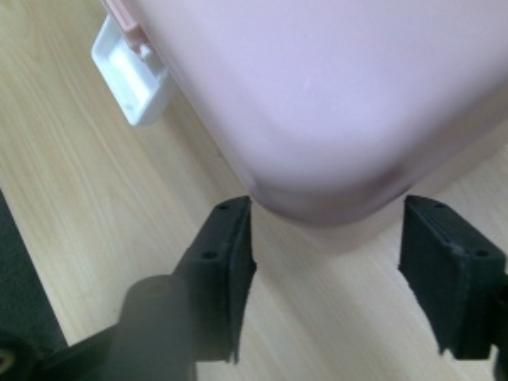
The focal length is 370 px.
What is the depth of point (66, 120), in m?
0.28
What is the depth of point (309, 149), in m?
0.09
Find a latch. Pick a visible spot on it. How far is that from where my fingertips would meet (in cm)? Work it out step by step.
Where the fingertips would meet: pixel (323, 223), depth ≈ 11.2 cm
Latch: pixel (132, 71), depth ≈ 14.9 cm
Forward = object depth - fingertip depth = 14.9 - 11.2 = 3.7 cm
Right of the fingertips ≈ -7.5 cm
Down from the fingertips ≈ -6.0 cm
Distance = √(forward² + right² + down²) = √(3.7² + (-7.5)² + (-6.0)²) = 10.3 cm
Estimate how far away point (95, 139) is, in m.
0.27
